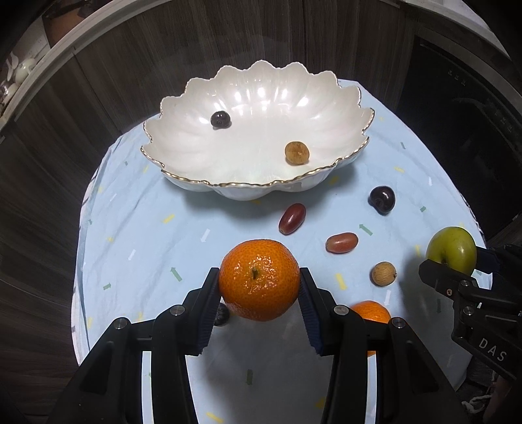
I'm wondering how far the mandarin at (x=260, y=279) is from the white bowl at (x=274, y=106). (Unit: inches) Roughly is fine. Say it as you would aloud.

Twelve inches

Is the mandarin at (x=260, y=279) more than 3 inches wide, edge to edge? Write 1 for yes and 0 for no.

0

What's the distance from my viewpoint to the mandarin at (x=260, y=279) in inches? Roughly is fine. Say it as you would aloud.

Four inches

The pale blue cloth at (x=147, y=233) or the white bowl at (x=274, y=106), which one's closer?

The pale blue cloth

